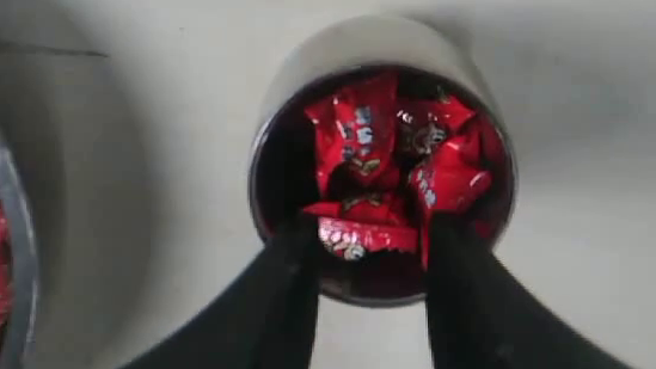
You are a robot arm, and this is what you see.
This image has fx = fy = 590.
<question>Work out how much the end effector should move sideways and vertically to point at the red candy @ 354,122.</question>
<answer>left by 5 mm and up by 15 mm</answer>
